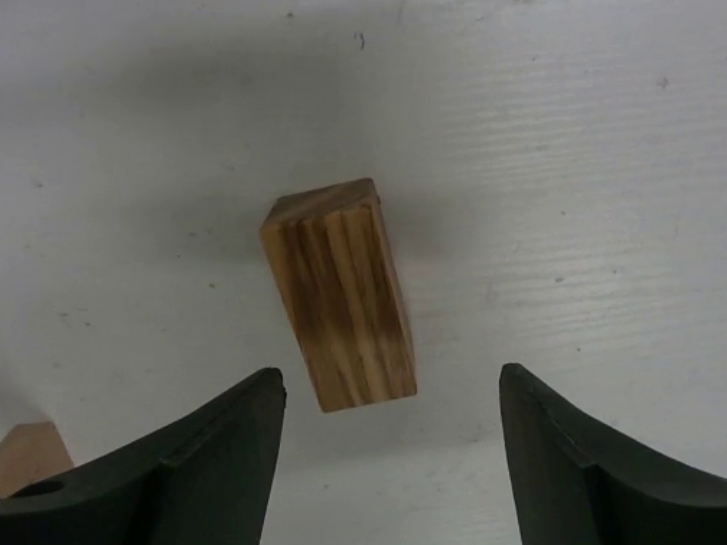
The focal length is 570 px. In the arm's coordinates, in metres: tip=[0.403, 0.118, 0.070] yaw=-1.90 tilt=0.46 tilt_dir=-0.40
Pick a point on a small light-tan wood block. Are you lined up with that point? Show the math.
Small light-tan wood block: pixel (31, 454)
Spot straight below the gripper: (391, 352)
Gap right in the image ≈ -0.125 m
Gap up in the image ≈ -0.046 m
Image right, in the arm's axes = (cos(yaw), sin(yaw)) = (cos(-1.90), sin(-1.90)) = (-0.323, -0.946)
Image up, in the arm's axes = (-sin(yaw), cos(yaw)) = (0.946, -0.323)
Move = gap right × image right + gap up × image up = -0.125 × (-0.323, -0.946) + (-0.046) × (0.946, -0.323) = (-0.003, 0.133) m
Target = tip + move = (0.403, 0.118) + (-0.003, 0.133) = (0.400, 0.251) m
Distance to move = √((-0.003)² + 0.133²) = 0.133 m
Lined up (within 0.02 m)? 0.133 ≥ 0.02, so no
